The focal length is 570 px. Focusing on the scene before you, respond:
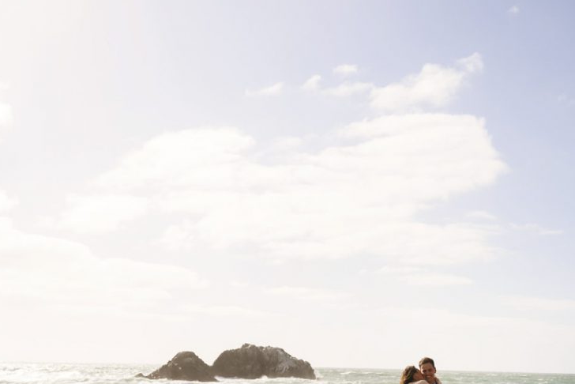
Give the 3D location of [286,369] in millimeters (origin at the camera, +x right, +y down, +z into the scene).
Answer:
(-143, 17811, 56025)

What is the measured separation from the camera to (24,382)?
37489 mm

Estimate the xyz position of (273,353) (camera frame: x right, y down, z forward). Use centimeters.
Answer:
(-144, 1666, 5749)

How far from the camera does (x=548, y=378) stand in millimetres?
65712

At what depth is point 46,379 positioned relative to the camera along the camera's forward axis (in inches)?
1629

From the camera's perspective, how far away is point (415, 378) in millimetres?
4904

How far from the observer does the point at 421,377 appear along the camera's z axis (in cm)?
494

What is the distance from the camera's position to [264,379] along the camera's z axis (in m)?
53.0

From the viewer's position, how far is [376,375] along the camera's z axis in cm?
6443

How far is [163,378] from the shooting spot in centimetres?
4631

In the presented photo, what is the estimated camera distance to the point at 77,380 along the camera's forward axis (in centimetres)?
3784

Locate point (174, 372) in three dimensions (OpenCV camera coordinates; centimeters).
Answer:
(-964, 1553, 4751)
